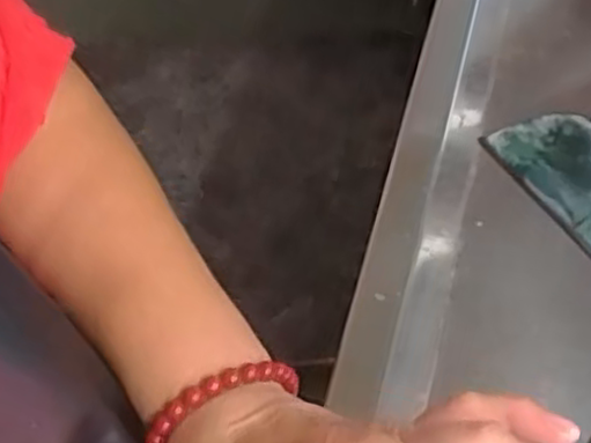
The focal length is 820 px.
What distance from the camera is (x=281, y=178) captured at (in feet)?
3.983

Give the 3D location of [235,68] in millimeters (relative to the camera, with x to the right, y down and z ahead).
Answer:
(-98, -249, 1369)

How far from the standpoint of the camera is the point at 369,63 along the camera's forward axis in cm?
134.9

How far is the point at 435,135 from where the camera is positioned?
2.321ft

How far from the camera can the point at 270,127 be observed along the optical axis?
126.1 cm

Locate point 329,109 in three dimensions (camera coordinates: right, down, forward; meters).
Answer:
(0.051, -0.169, 1.255)

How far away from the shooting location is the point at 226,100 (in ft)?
4.281

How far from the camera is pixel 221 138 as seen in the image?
4.172ft

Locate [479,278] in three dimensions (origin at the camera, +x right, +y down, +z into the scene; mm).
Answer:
(92, 29, 409)

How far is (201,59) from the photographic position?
1376mm

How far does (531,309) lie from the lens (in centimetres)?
39.6

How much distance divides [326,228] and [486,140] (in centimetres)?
72.1

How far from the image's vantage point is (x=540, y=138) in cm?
44.8
